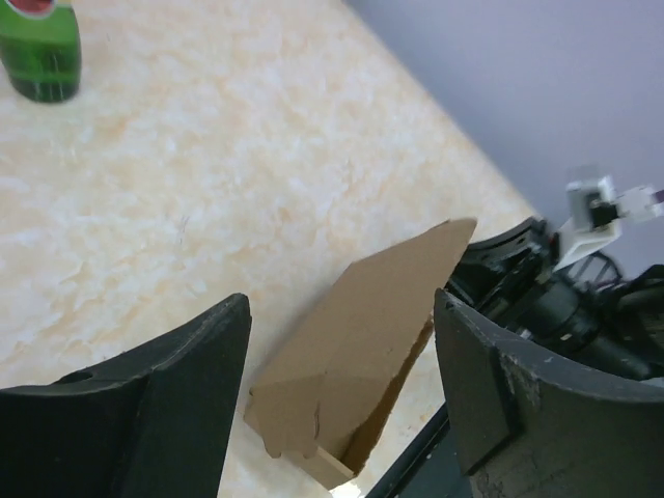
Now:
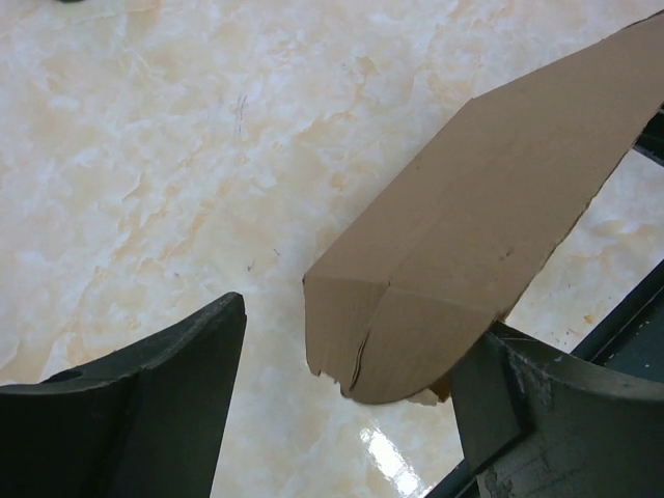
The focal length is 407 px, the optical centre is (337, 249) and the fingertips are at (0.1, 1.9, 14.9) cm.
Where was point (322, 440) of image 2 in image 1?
out of view
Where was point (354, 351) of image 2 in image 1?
[310, 419]
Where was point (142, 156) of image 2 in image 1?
[87, 246]
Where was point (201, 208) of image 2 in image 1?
[138, 301]
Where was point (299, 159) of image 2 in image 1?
[227, 274]
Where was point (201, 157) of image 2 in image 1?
[144, 257]
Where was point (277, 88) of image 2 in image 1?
[215, 216]
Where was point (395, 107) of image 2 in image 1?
[302, 248]
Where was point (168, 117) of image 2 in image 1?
[117, 219]
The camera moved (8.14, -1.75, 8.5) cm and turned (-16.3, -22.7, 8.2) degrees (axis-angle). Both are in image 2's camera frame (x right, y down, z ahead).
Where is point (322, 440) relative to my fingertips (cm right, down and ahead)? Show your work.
Match in image 1: out of view, so can't triangulate
Depth by eye ~ 27.2 cm
Right of the camera = (x - centre x) * depth / focal length = (322 - 337) * 27.2 / 407 = -1.0 cm
Down from the camera = (y - centre y) * depth / focal length = (440 - 249) * 27.2 / 407 = 12.8 cm
Offset = (right, down, depth) - fingertips = (-1.0, 12.8, 27.2) - (0.1, 1.9, 14.9) = (-1.1, 10.9, 12.3) cm
Between the fingers? no
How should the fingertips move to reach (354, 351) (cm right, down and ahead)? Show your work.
Match in image 1: (310, 419)
Lens distortion: small
With the camera's turn undone = (310, 419) rotated by (16.3, 22.7, -8.2) degrees = (489, 290)
Disparity in x = 489 - 354 = 135 px
Pixels from centre = 489 - 337 = 152 px
Depth = (focal length * move right - pixels from centre * move ahead) / disparity = (407 * 8.14 - 152 * 8.5) / 135 = (3312.98 - 1292) / 135 = 2020.98 / 135 = 15.0 cm
Right of the camera = (x - centre x) * depth / focal length = (354 - 337) * 15.0 / 407 = 0.6 cm
Down from the camera = (y - centre y) * depth / focal length = (351 - 249) * 15.0 / 407 = 3.8 cm
Offset = (right, down, depth) - fingertips = (0.6, 3.8, 15.0) - (0.1, 1.9, 14.9) = (0.5, 1.9, 0.1) cm
Between the fingers? maybe
